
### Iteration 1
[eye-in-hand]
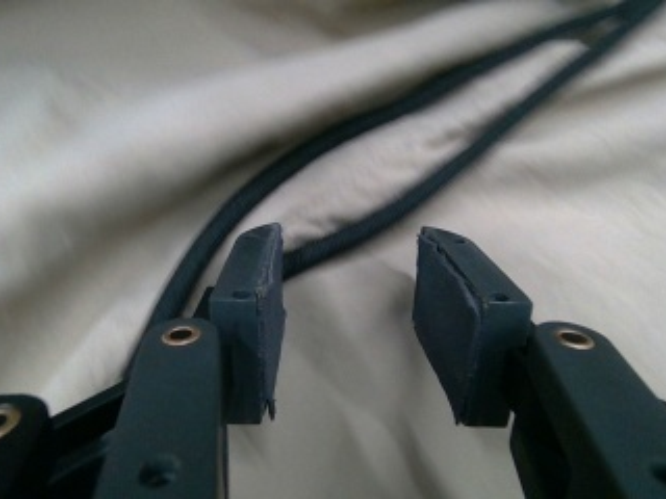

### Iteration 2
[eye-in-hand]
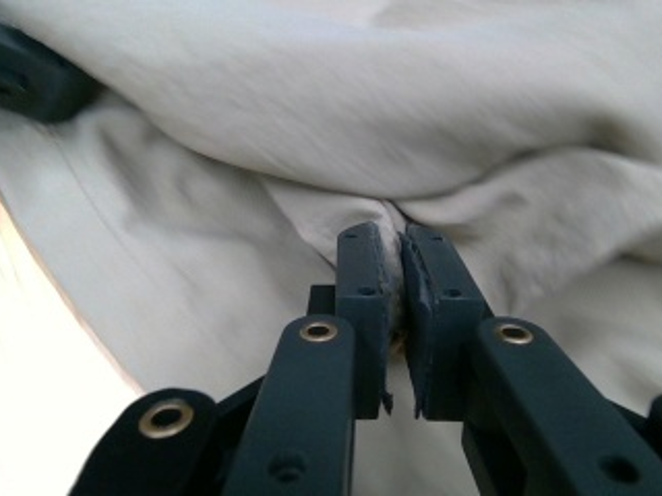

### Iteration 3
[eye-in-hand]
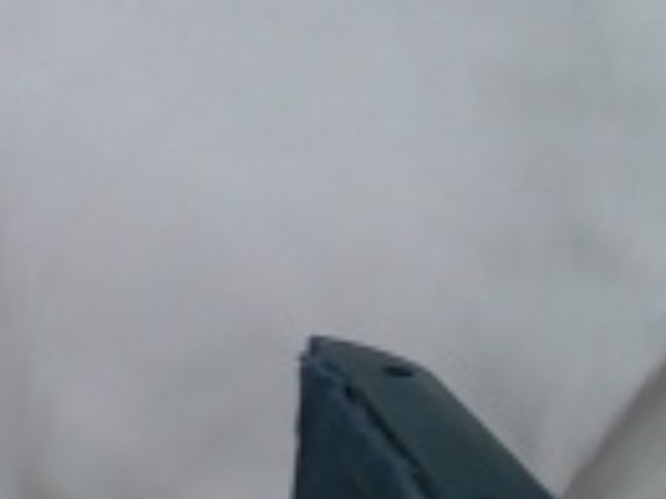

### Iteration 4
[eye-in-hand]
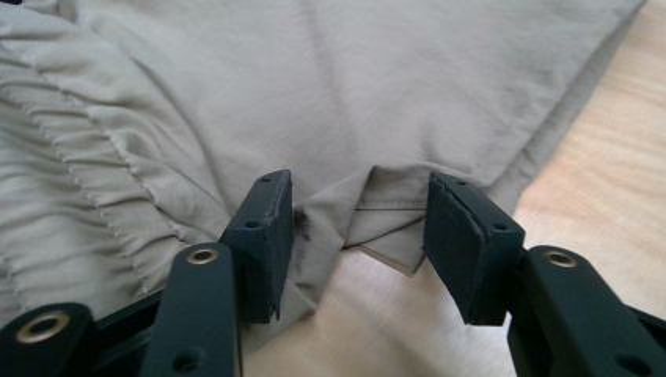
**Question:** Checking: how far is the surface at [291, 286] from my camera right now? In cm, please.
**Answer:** 9.0 centimeters

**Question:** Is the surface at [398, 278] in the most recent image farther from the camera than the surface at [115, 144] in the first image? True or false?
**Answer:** false

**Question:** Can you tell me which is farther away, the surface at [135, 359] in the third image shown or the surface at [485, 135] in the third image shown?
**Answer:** the surface at [485, 135] in the third image shown

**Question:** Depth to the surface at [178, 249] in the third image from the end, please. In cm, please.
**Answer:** 11.2 centimeters

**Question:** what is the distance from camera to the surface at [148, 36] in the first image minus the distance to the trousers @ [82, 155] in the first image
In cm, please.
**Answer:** 2.7 centimeters

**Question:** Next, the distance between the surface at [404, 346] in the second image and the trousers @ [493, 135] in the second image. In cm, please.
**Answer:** 6.2 centimeters

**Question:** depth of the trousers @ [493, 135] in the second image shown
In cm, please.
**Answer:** 11.7 centimeters

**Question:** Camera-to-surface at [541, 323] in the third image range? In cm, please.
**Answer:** 18.9 centimeters

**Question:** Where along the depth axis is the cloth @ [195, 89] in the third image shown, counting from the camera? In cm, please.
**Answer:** 21.1 centimeters

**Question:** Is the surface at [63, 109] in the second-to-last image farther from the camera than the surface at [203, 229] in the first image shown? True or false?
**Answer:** true

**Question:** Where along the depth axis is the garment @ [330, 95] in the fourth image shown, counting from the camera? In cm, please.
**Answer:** 12.8 centimeters

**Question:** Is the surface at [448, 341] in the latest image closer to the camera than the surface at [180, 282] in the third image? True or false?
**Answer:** true

